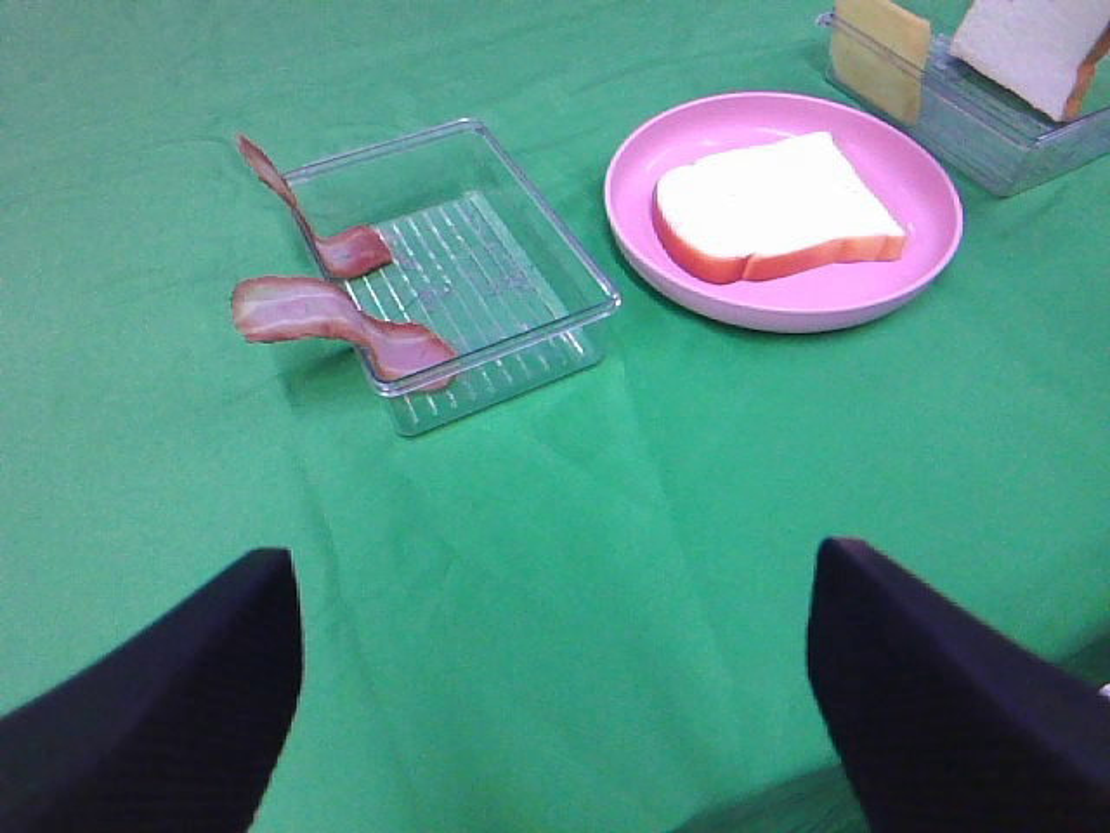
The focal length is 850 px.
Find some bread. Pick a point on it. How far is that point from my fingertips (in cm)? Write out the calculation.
Where the fingertips would meet: pixel (550, 603), depth ≈ 12.1 cm
Bread: pixel (776, 209), depth ≈ 51.4 cm
Forward = object depth − fingertip depth = 51.4 − 12.1 = 39.3 cm
Right of the fingertips ≈ 13.5 cm
Down from the fingertips ≈ -13.3 cm
Distance = √(forward² + right² + down²) = √(39.3² + 13.5² + (-13.3)²) = 43.6 cm
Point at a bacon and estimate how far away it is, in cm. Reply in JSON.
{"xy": [274, 308], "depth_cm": 40.6}
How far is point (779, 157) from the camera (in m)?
0.55
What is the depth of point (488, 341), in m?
0.48
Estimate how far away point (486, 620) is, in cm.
37.5
